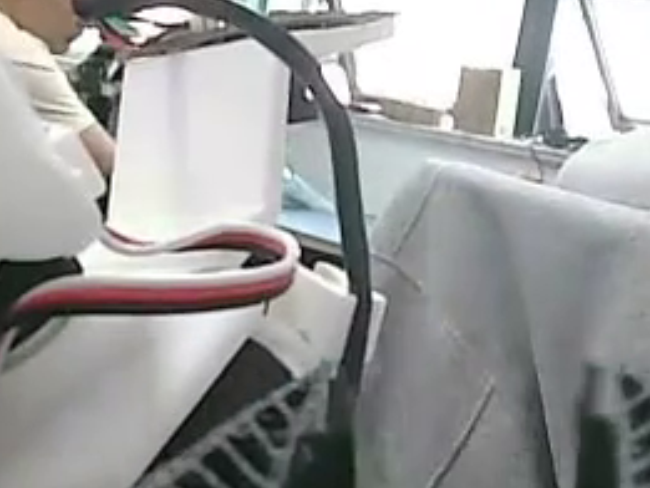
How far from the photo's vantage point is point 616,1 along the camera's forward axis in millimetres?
2912

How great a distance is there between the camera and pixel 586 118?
296.0cm

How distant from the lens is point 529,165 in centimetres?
305.2

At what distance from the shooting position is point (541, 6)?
3.065 metres

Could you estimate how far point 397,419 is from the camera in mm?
883

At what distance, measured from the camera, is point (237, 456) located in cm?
11.3

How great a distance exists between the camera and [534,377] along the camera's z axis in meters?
0.837

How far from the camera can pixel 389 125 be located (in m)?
3.430

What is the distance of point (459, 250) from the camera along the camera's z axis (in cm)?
86.1
